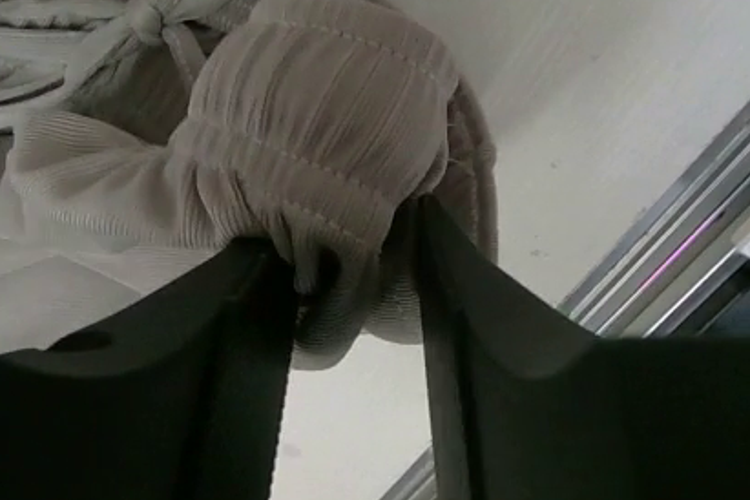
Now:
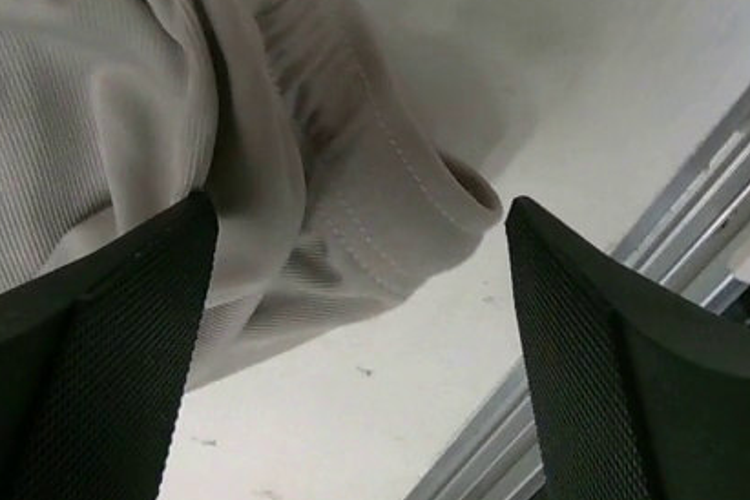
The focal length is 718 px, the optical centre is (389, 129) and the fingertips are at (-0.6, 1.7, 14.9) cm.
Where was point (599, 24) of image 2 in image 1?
[669, 11]
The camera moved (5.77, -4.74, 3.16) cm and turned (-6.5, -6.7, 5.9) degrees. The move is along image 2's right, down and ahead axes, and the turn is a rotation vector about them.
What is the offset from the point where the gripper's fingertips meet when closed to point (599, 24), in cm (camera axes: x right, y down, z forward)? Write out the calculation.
Same point in image 1: (669, 11)
Lens distortion: small
Corrected for the turn = (669, 11) rotated by (6.5, 6.7, -5.9) degrees = (761, -119)
Shift in x = 761 − 599 = 162 px
Pixels from centre = 761 − 389 = 372 px
Depth = (focal length × move right − pixels from centre × move ahead) / shift = (718 × 5.77 − 372 × 3.16) / 162 = (4142.86 − 1175.52) / 162 = 2967.34 / 162 = 18.3 cm
Right of the camera = (x − centre x) × depth / focal length = (599 − 389) × 18.3 / 718 = 5.4 cm
Down from the camera = (y − centre y) × depth / focal length = (24 − 129) × 18.3 / 718 = -2.7 cm
From the fingertips = (right, down, depth) − fingertips = (5.4, -2.7, 18.3) − (-0.6, 1.7, 14.9) = (6.0, -4.4, 3.4) cm
Between the fingers? no
